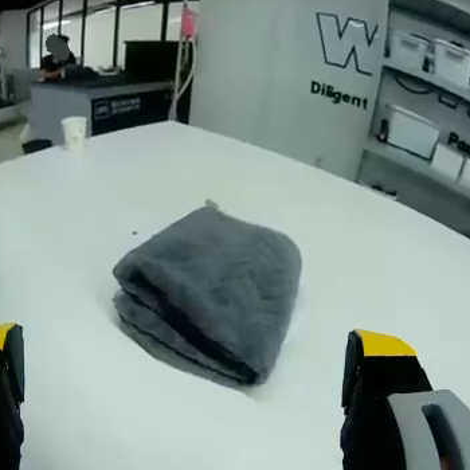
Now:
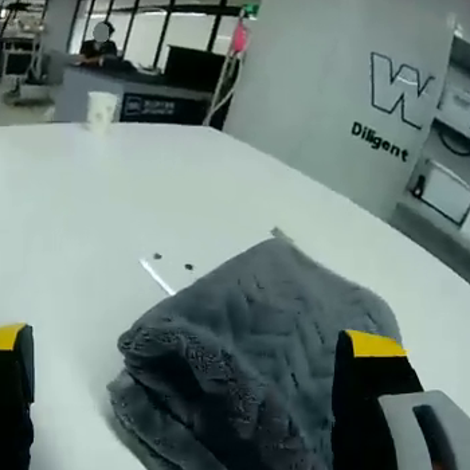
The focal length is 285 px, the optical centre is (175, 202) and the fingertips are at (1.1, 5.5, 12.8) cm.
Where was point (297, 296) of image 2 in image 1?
[213, 236]
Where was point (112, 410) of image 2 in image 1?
[115, 311]
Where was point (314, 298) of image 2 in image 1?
[225, 237]
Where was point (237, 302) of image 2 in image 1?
[173, 245]
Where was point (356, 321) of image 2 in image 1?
[255, 248]
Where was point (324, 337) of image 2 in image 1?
[228, 258]
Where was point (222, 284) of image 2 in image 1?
[165, 237]
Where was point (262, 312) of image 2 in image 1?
[188, 248]
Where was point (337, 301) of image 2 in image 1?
[242, 238]
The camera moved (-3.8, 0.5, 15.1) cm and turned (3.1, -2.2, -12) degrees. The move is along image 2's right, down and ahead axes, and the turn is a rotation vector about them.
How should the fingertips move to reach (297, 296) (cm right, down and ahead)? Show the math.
In image 1: (213, 236)
Lens distortion: too large to triangulate
Depth ≈ 17.4 cm
Right of the camera ≈ 8.3 cm
Down from the camera ≈ 6.3 cm
From the fingertips = (right, down, depth) − fingertips = (8.3, 6.3, 17.4) − (1.1, 5.5, 12.8) = (7.2, 0.8, 4.6) cm
Between the fingers? no
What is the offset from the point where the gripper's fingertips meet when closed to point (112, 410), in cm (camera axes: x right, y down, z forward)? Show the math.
In image 1: (115, 311)
Lens distortion: too large to triangulate
Depth ≈ 13.8 cm
Right of the camera ≈ -3.9 cm
Down from the camera ≈ 12.8 cm
From the fingertips = (right, down, depth) − fingertips = (-3.9, 12.8, 13.8) − (1.1, 5.5, 12.8) = (-5.0, 7.3, 1.0) cm
Between the fingers? no
